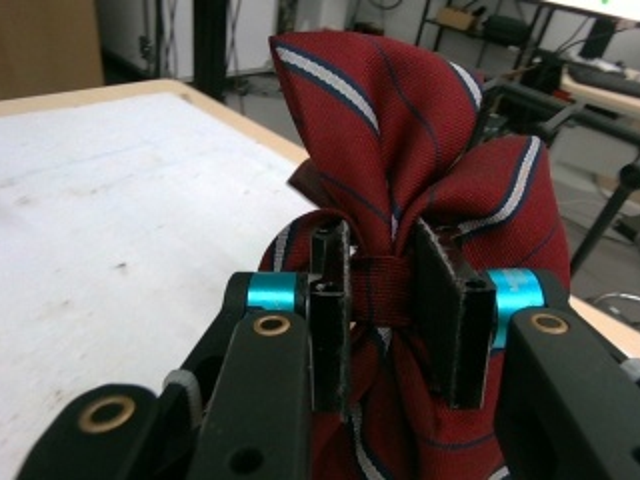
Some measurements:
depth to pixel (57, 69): 1715 millimeters
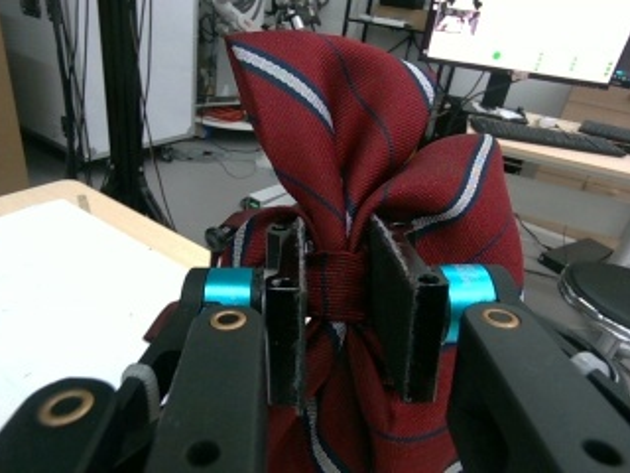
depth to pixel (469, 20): 1414 millimeters
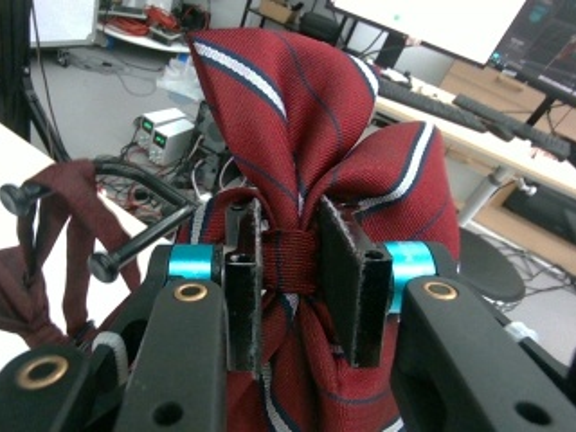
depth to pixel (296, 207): 106 millimeters
